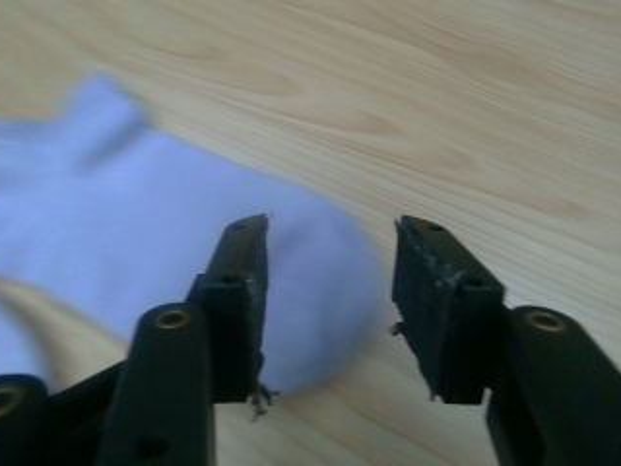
Hey, which is nearer the camera, the spot at (522, 358) or the spot at (476, 78)?
That's the spot at (522, 358).

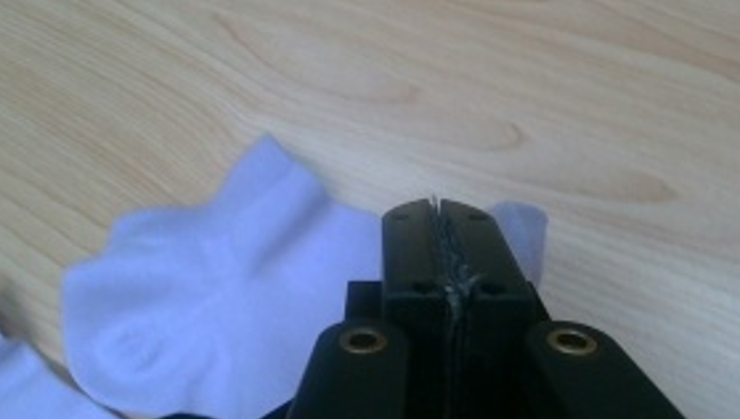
Hey, which is nearer the camera, the spot at (648, 348) or the spot at (282, 27)?
That's the spot at (648, 348).

